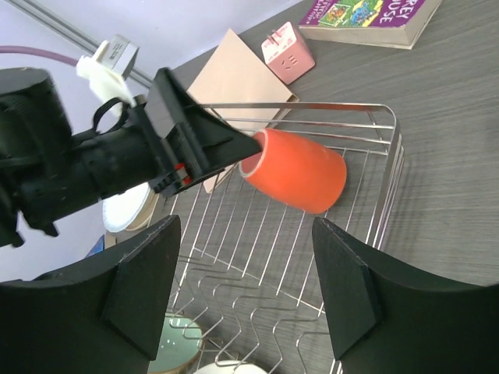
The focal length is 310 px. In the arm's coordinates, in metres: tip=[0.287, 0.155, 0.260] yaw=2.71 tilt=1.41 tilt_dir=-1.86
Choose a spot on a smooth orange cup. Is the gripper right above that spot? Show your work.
Smooth orange cup: at (295, 171)
Spot straight below the gripper: (401, 288)
Error right in the picture ≈ -0.050 m
Error up in the picture ≈ 0.109 m
Picture right, in the arm's axes = (cos(yaw), sin(yaw)) = (cos(2.71), sin(2.71)) = (-0.908, 0.418)
Picture up, in the arm's axes = (-sin(yaw), cos(yaw)) = (-0.418, -0.908)
Move = error right × picture right + error up × picture up = -0.050 × (-0.908, 0.418) + 0.109 × (-0.418, -0.908) = (0.000, -0.120) m
Target = tip + move = (0.287, 0.155) + (0.000, -0.120) = (0.287, 0.035) m
Distance to move = √(0.000² + (-0.120)²) = 0.120 m
Lined up (within 0.02 m)? 0.120 ≥ 0.02, so no
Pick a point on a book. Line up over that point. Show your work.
Book: at (394, 23)
Spot straight below the gripper: (401, 288)
Error right in the picture ≈ 0.071 m (measured in the arm's xy plane; from this camera angle, the point appears left of the landing spot)
Error up in the picture ≈ 0.307 m
Picture right, in the arm's axes = (cos(yaw), sin(yaw)) = (cos(2.71), sin(2.71)) = (-0.908, 0.418)
Picture up, in the arm's axes = (-sin(yaw), cos(yaw)) = (-0.418, -0.908)
Move = error right × picture right + error up × picture up = 0.071 × (-0.908, 0.418) + 0.307 × (-0.418, -0.908) = (-0.193, -0.249) m
Target = tip + move = (0.287, 0.155) + (-0.193, -0.249) = (0.094, -0.094) m
Distance to move = √((-0.193)² + (-0.249)²) = 0.315 m
Lined up before the move (within 0.02 m)? 0.315 ≥ 0.02, so no
